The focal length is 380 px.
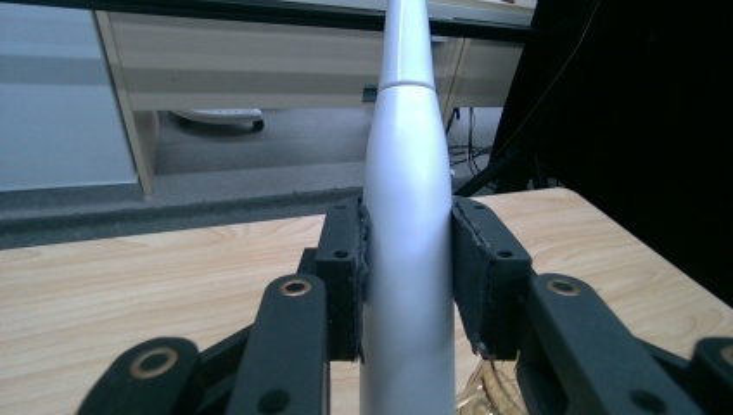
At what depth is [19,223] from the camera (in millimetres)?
1115

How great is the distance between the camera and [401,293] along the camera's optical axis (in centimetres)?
9.1

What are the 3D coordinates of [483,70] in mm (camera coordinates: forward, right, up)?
(1522, 473, 561)

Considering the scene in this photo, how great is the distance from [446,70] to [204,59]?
2.866ft

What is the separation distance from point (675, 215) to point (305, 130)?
148.6 cm

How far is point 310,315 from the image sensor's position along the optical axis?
0.06 meters

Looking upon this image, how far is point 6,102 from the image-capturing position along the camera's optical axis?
100.2cm

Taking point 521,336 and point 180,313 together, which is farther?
point 180,313

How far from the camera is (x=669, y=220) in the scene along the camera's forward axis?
3.618ft

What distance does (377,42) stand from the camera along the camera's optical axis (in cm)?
128.7

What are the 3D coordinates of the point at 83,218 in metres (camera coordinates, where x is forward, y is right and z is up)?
(1.170, -0.891, -0.034)

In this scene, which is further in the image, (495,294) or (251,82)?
(251,82)

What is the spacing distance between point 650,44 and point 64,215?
73.07 inches

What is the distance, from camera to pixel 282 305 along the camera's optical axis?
0.06 meters

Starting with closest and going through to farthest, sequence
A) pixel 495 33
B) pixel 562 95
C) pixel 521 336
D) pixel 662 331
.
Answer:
1. pixel 521 336
2. pixel 662 331
3. pixel 495 33
4. pixel 562 95

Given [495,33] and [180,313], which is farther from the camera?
[495,33]

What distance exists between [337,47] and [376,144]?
4.168 feet

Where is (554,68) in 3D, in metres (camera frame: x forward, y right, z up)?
(1.208, 0.606, 0.452)

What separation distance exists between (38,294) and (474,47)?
149.8cm

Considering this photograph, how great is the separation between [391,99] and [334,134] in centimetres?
182.2

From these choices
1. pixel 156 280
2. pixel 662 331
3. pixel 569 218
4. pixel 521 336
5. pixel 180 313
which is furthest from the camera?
pixel 569 218

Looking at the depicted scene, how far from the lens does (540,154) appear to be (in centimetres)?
138.0

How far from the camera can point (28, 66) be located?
0.97m
